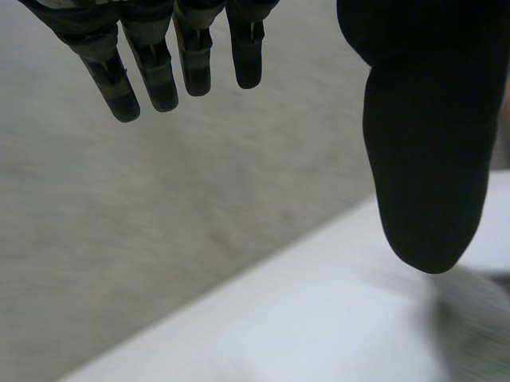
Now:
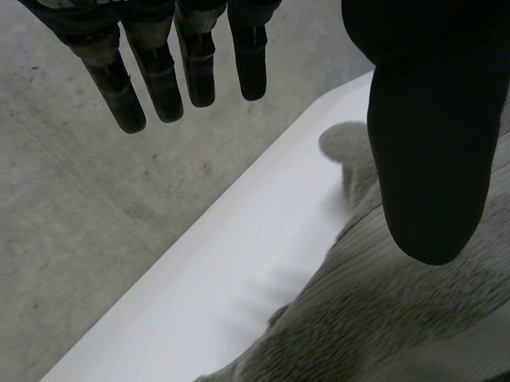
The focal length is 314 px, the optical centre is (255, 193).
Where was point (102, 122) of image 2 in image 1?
[215, 154]
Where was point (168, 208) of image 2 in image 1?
[244, 243]
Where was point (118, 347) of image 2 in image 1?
[178, 361]
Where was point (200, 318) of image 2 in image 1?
[264, 371]
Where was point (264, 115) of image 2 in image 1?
[352, 182]
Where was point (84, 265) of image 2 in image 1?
[163, 271]
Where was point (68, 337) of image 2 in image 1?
[131, 328]
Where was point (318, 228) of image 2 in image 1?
[395, 332]
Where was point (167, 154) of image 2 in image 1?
[258, 195]
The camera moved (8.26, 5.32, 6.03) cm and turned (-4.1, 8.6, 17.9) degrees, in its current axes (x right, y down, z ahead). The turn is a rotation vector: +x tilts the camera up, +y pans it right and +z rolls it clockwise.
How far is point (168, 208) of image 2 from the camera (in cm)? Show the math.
In image 1: (244, 243)
Lens distortion: small
With the camera's turn undone = (244, 243) rotated by (4.1, -8.6, -17.9) degrees = (210, 229)
Shift in x = 210 - 168 = 42 px
Pixels from centre = 210 - 255 = -45 px
Depth = (focal length · move right - pixels from centre · move ahead) / shift = (314 · 8.26 - (-45) · 6.03) / 42 = (2593.64 - (-271.35)) / 42 = 2864.99 / 42 = 68.2 cm
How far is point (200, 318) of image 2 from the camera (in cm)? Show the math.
In image 1: (264, 371)
Lens distortion: small
With the camera's turn undone = (264, 371) rotated by (4.1, -8.6, -17.9) degrees = (267, 338)
Shift in x = 267 - 200 = 67 px
Pixels from centre = 267 - 255 = 12 px
Depth = (focal length · move right - pixels from centre · move ahead) / shift = (314 · 8.26 - 12 · 6.03) / 67 = (2593.64 - 72.36) / 67 = 2521.28 / 67 = 37.6 cm
